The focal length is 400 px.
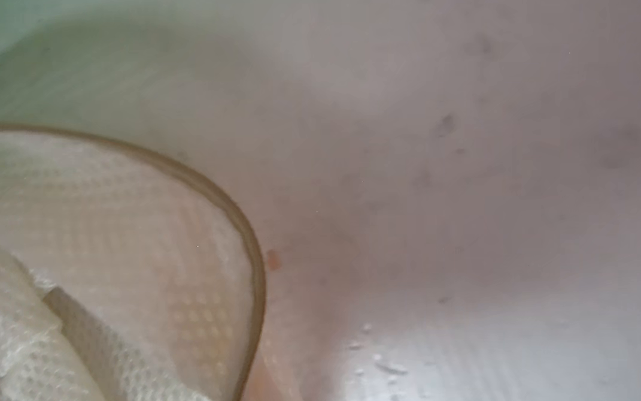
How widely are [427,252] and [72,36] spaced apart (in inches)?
5.55

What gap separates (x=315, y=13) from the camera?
12.5cm

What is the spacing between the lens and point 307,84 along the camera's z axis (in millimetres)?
127

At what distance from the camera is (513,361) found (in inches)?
5.03

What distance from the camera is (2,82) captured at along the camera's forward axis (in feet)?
0.46

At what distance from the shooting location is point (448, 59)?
0.12 metres

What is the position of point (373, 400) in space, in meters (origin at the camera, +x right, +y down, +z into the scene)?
(0.015, 0.060, 0.135)

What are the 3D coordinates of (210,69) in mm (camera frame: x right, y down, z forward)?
(-37, -40, 130)

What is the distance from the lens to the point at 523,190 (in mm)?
123

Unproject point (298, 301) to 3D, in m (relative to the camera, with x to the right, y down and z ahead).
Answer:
(-0.008, 0.031, 0.135)

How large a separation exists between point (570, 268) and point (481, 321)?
26 millimetres

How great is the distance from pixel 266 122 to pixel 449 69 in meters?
0.05

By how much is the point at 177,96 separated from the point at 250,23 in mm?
33

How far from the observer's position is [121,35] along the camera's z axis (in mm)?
132

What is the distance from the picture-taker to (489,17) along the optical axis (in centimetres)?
12.1

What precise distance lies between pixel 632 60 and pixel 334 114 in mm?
72

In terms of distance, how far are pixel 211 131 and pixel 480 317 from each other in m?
0.10

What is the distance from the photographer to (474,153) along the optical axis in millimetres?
124
